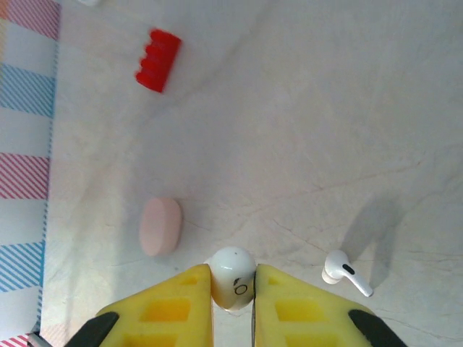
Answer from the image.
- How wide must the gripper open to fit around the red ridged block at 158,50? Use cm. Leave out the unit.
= 3.2
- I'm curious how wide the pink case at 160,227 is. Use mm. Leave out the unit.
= 43
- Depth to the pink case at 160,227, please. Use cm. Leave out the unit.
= 27.5
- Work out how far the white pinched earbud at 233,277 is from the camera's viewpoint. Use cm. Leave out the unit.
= 8.2
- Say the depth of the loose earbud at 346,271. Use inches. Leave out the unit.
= 6.8
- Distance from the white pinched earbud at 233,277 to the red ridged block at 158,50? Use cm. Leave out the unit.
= 29.1
